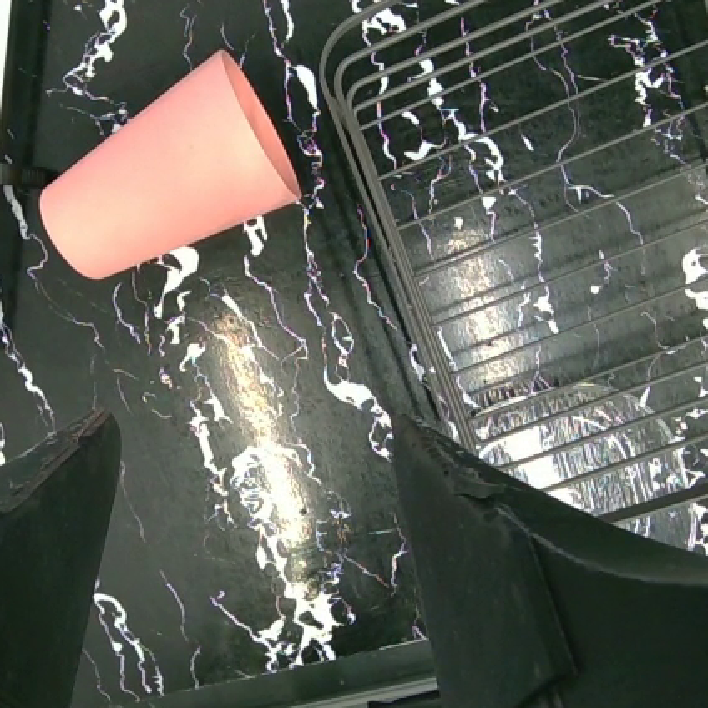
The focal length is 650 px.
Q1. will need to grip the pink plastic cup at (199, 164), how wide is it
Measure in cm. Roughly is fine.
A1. The pink plastic cup at (199, 164): about 7 cm.

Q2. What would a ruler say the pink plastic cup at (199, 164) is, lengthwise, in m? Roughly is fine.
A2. It's 0.14 m long.

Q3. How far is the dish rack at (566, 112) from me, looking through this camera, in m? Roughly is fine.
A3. Its depth is about 0.37 m.

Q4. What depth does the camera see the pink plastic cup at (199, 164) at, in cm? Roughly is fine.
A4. It's about 32 cm away.

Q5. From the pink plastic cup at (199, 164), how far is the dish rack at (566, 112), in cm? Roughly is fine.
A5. approx 22 cm

